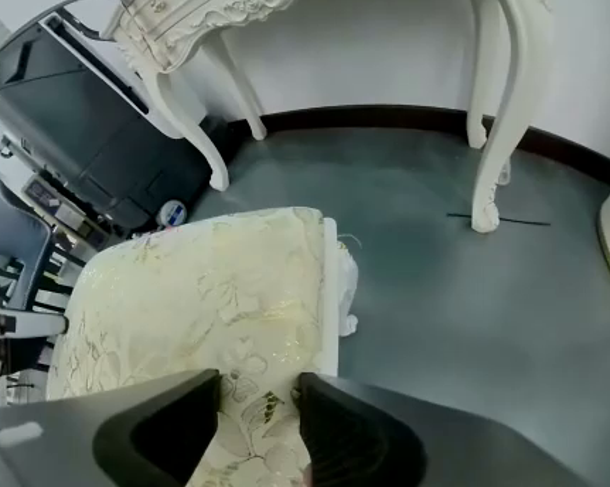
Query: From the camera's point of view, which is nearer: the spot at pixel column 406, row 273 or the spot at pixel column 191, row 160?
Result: spot at pixel column 406, row 273
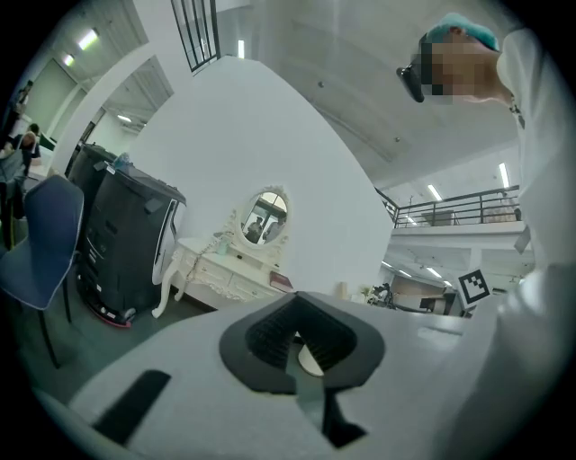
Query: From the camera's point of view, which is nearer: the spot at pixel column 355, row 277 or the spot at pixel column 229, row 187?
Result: spot at pixel column 229, row 187
